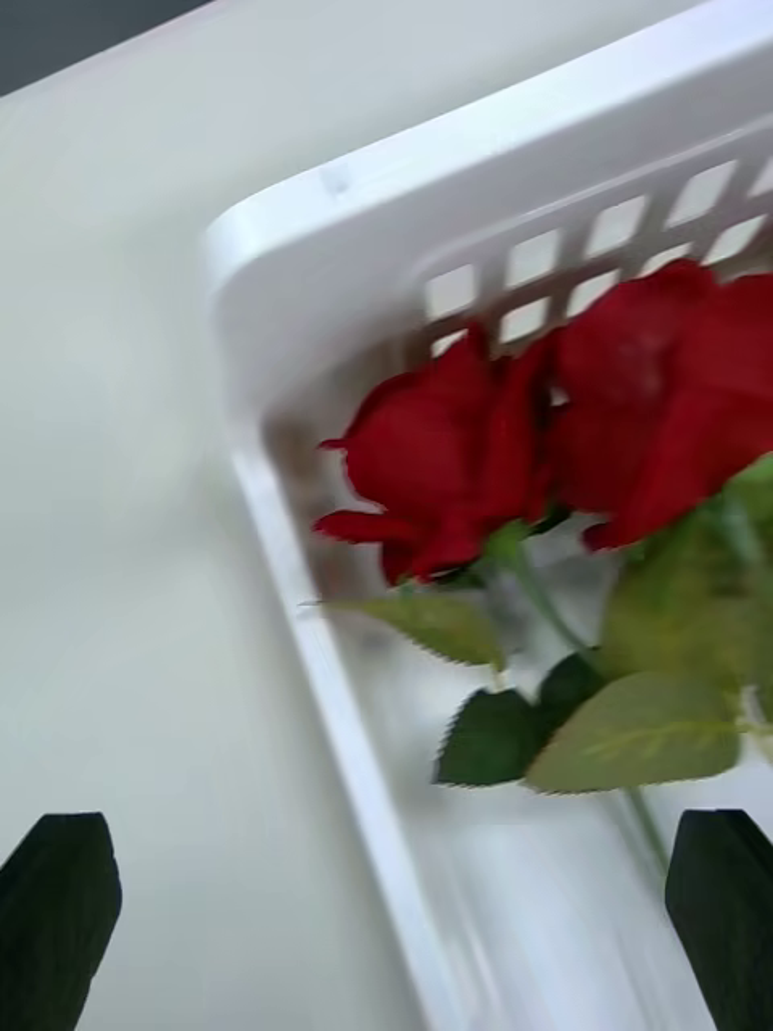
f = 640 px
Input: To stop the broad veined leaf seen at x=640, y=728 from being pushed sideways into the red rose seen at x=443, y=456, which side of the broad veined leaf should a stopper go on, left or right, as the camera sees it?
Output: Left.
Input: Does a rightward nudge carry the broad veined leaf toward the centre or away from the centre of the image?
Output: Away from the centre.
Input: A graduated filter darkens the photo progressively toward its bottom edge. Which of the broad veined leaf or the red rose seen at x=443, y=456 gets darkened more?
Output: The broad veined leaf.
